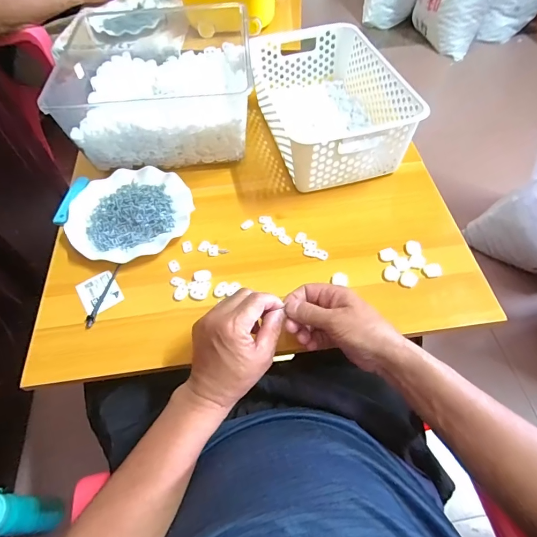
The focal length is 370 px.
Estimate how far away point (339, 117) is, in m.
0.580
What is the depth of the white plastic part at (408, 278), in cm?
50.2
